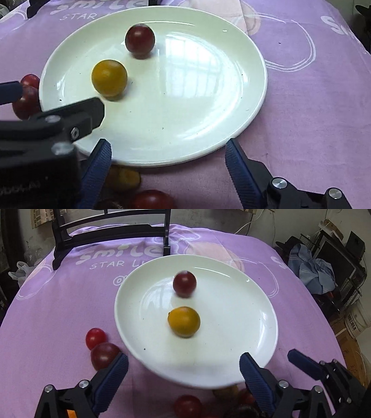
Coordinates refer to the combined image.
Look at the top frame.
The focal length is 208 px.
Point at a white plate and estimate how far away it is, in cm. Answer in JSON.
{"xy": [201, 116], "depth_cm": 20.0}
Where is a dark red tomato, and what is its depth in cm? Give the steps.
Position in the image: (140, 40)
Edge pixels: (125, 34), (153, 47)
Apparent span = sqrt((153 - 125)**2 + (47 - 34)**2) = 31 px
True span ~ 3.8 cm
Depth = focal length * true span / apparent span = 208 * 3.8 / 31 = 25.5 cm
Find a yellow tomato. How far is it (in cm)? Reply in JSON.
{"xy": [109, 77], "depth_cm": 20.0}
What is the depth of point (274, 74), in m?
0.237
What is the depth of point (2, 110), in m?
0.216
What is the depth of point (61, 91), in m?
0.216
